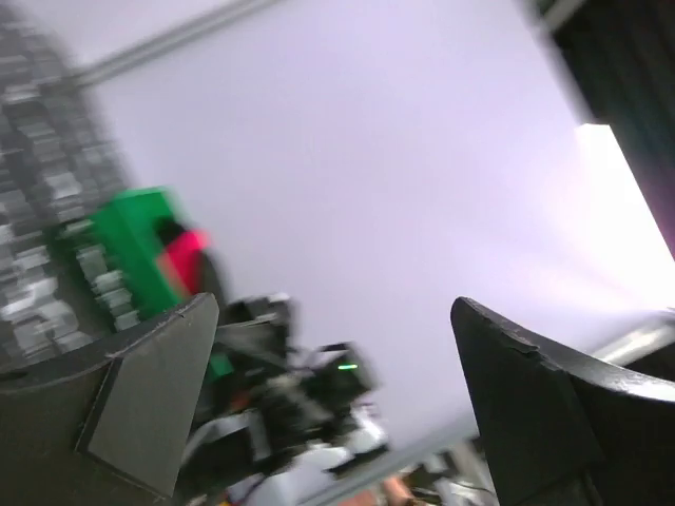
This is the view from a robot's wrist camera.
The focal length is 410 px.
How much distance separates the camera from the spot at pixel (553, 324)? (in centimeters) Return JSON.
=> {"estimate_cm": 89.2}
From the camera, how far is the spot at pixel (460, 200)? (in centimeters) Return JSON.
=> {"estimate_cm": 89.4}
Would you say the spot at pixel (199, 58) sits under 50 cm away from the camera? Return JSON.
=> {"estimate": false}
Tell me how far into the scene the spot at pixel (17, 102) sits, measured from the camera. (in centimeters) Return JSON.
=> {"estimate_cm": 51.5}
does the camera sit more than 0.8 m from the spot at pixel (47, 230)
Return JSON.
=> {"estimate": false}
